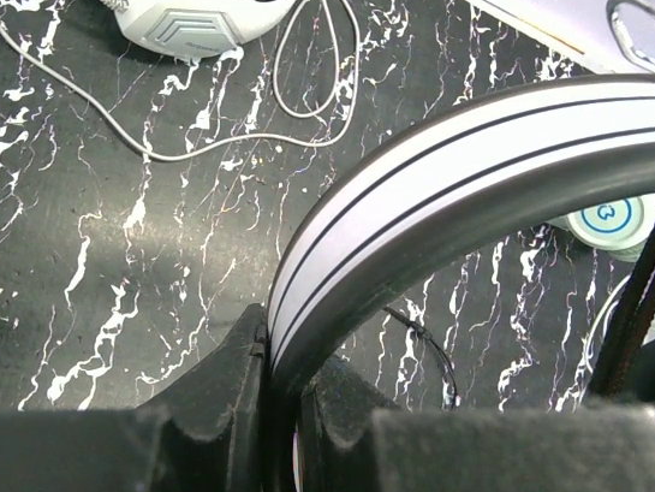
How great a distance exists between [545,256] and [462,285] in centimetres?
14.4

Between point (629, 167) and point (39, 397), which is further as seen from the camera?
point (39, 397)

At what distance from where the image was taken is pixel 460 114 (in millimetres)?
102

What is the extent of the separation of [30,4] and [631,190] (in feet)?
1.608

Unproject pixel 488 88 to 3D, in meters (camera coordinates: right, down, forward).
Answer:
(0.198, -0.194, 0.661)

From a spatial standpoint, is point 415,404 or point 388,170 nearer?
point 388,170

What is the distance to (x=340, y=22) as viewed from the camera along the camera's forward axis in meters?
0.563

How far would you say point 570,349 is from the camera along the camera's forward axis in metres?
0.713

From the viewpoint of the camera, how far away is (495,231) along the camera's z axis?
0.266 ft

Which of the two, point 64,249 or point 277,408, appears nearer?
point 277,408

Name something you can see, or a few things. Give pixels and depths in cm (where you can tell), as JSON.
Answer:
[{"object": "band", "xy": [462, 169]}, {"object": "light grey headphones", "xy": [190, 5], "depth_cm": 39.4}]

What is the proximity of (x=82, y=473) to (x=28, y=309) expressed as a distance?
448mm

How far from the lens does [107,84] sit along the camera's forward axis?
44.7cm

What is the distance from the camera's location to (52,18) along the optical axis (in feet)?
1.402

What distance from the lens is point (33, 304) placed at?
0.411m

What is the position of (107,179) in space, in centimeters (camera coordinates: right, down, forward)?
(-19.4, -5.8, 44.4)

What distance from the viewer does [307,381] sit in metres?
0.091

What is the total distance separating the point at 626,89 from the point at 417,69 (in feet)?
1.783
